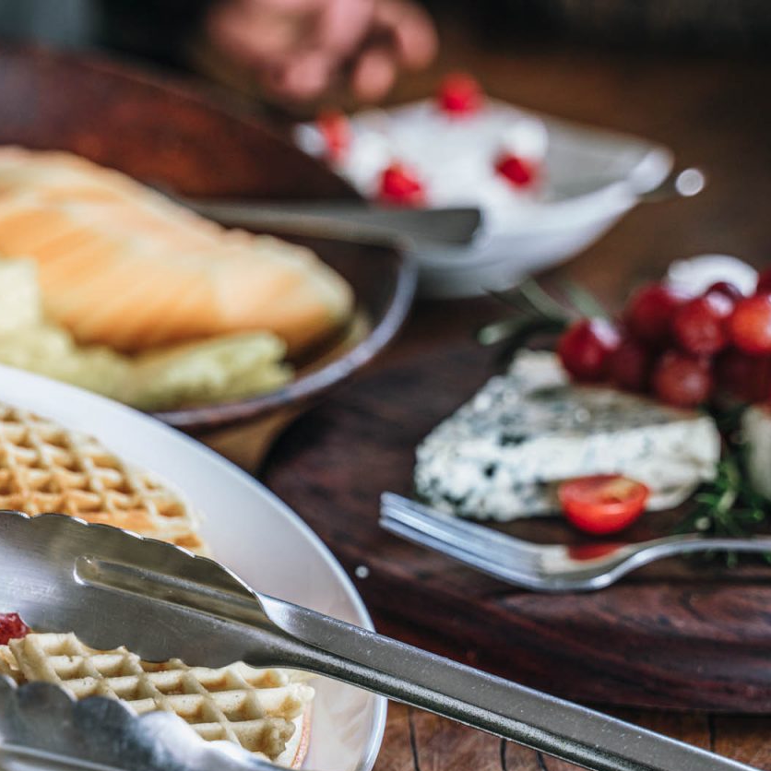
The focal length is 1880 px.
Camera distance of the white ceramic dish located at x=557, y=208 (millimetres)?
approx. 720 mm

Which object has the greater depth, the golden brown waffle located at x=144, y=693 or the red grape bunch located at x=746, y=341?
the red grape bunch

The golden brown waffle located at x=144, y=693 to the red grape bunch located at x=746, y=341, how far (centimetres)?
approx. 23.1 cm

